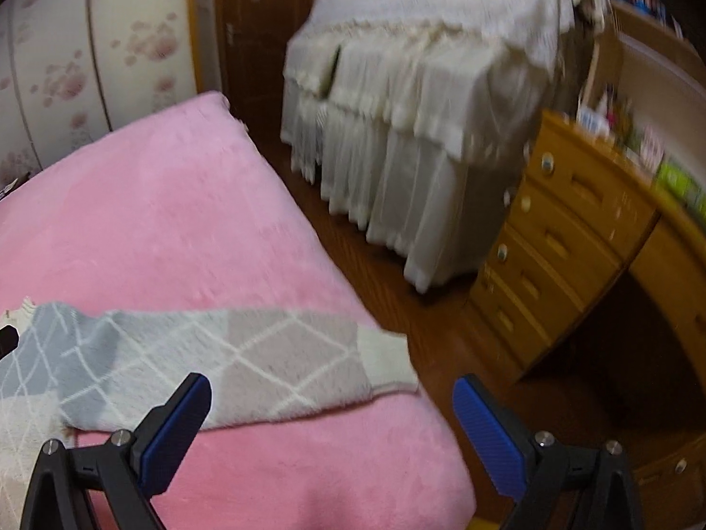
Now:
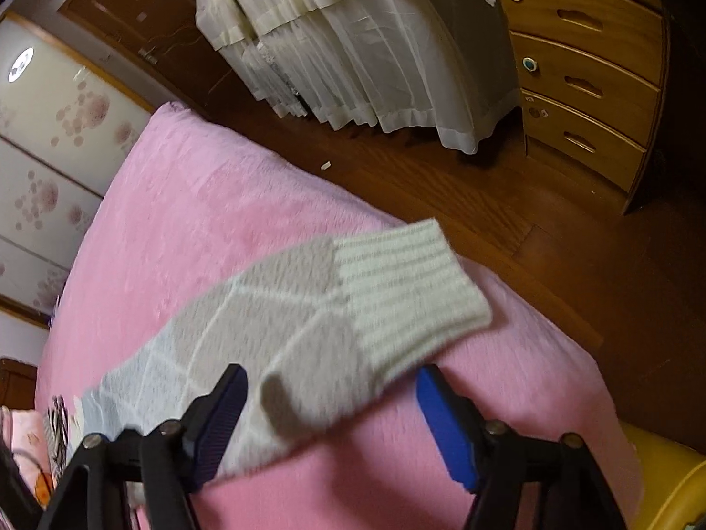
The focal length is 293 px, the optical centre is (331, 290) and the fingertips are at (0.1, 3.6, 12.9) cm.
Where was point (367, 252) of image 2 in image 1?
[371, 337]
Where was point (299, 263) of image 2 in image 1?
[337, 326]
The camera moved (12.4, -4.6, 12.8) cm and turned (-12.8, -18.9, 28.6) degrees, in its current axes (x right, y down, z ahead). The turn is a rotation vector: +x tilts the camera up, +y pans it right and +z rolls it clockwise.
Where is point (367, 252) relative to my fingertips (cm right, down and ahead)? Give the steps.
Match in image 1: (371, 337)
Lens distortion: small
Corrected for the turn = (371, 337) rotated by (12.8, 18.9, -28.6) degrees = (478, 221)
Shift in x = 478 − 367 = 111 px
Pixels from centre = 478 − 331 = 147 px
Depth = (focal length × move right − pixels from centre × move ahead) ÷ shift = (293 × 12.4 − 147 × 12.8) ÷ 111 = (3633.2 − 1881.6) ÷ 111 = 1751.6 ÷ 111 = 15.8 cm
Right of the camera = (x − centre x) × depth ÷ focal length = (367 − 331) × 15.8 ÷ 293 = 1.9 cm
Down from the camera = (y − centre y) × depth ÷ focal length = (252 − 290) × 15.8 ÷ 293 = -2.0 cm
From the fingertips = (right, down, depth) − fingertips = (1.9, -2.0, 15.8) − (0.1, 3.6, 12.9) = (1.8, -5.6, 2.9) cm
If I closed now, would that point be between the fingertips? no
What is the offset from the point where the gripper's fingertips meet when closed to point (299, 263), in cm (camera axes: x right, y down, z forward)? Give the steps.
Match in image 1: (337, 326)
Lens distortion: small
Corrected for the turn = (337, 326) rotated by (12.8, 18.9, -28.6) degrees = (436, 230)
Shift in x = 436 − 299 = 137 px
Pixels from centre = 436 − 331 = 105 px
Depth = (focal length × move right − pixels from centre × move ahead) ÷ shift = (293 × 12.4 − 105 × 12.8) ÷ 137 = (3633.2 − 1344) ÷ 137 = 2289.2 ÷ 137 = 16.7 cm
Right of the camera = (x − centre x) × depth ÷ focal length = (299 − 331) × 16.7 ÷ 293 = -1.8 cm
Down from the camera = (y − centre y) × depth ÷ focal length = (263 − 290) × 16.7 ÷ 293 = -1.5 cm
From the fingertips = (right, down, depth) − fingertips = (-1.8, -1.5, 16.7) − (0.1, 3.6, 12.9) = (-1.9, -5.1, 3.8) cm
If I closed now, would that point be between the fingertips? no
